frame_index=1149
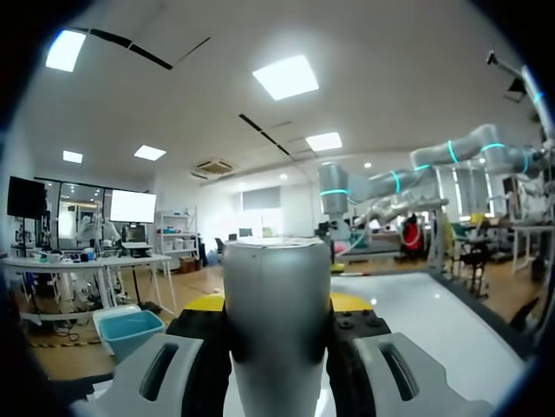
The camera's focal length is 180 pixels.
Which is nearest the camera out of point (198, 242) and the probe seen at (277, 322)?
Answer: the probe seen at (277, 322)
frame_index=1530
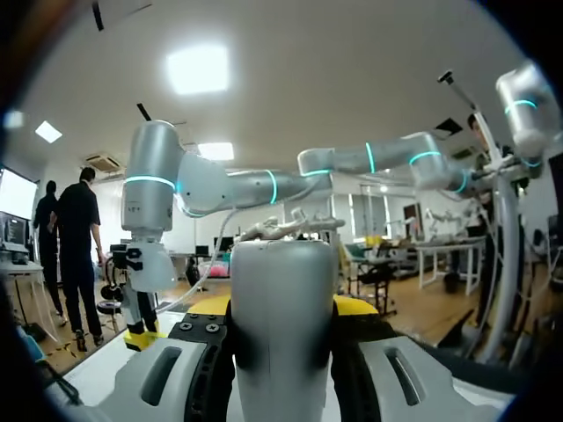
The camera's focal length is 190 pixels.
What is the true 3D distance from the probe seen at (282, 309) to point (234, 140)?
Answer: 3.14 m
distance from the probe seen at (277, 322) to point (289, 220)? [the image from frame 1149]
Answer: 5.09 m
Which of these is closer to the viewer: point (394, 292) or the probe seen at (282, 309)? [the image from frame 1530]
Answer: the probe seen at (282, 309)
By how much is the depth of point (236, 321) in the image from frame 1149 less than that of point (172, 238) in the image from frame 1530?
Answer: 3.93 m
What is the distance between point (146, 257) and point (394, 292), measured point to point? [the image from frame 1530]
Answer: 3.43 m
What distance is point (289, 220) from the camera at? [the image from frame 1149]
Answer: 5.15 m
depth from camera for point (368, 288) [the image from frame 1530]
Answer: 2.86 m
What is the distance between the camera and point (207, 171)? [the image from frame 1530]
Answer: 0.31 m
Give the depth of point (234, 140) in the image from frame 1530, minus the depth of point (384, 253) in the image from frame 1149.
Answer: 1.37 m
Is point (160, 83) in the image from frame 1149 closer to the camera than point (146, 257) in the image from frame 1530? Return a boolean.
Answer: false
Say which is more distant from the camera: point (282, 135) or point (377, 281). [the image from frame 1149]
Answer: point (282, 135)
